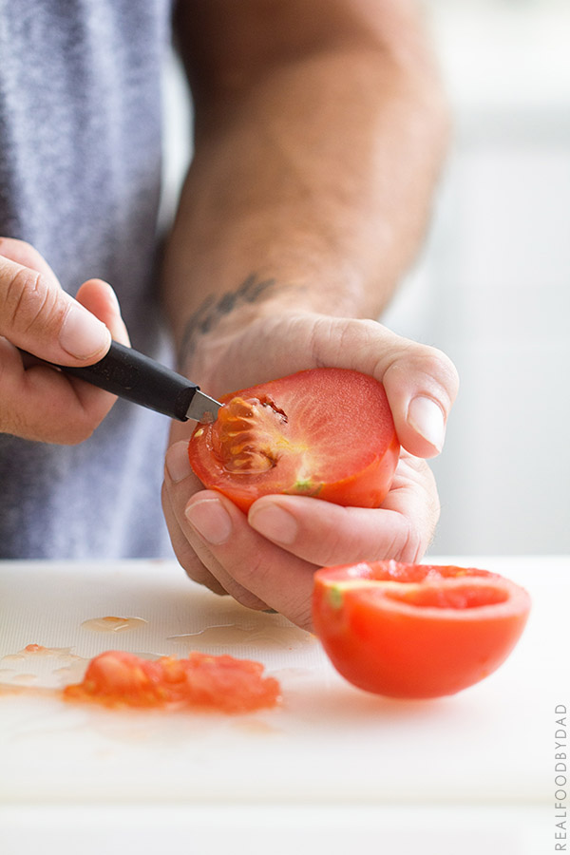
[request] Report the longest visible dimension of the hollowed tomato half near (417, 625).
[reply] 7.0 cm
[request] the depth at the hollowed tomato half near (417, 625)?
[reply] 46.2 cm
